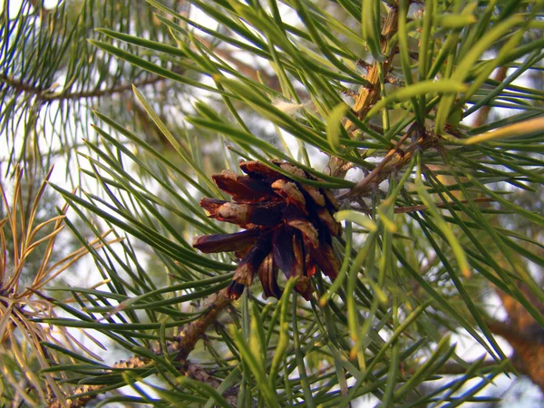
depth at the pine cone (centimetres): 22.0
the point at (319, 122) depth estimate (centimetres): 21.7
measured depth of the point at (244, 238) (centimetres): 22.3
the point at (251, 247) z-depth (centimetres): 22.5
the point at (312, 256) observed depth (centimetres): 21.5
